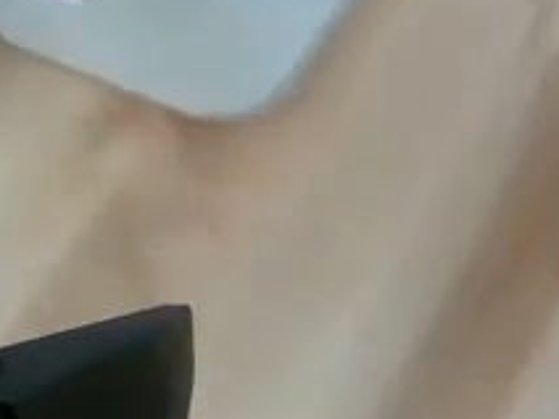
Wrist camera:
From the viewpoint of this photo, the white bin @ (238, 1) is 8.7 inches away.
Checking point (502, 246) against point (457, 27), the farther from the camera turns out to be point (457, 27).
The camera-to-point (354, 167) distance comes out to 9.7 inches.
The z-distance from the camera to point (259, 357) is 8.8 inches.
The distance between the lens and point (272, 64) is 9.7 inches.
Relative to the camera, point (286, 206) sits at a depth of 9.6 inches.
